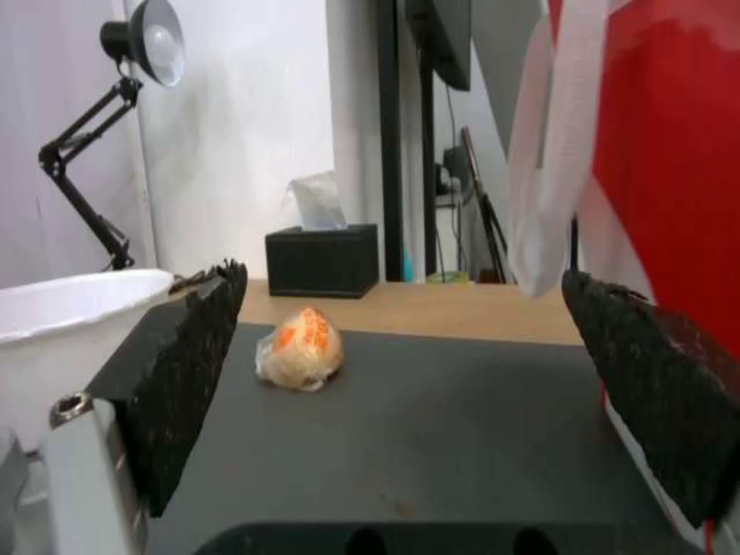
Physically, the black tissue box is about 22.4 cm in length.
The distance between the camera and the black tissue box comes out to 71.6 cm.
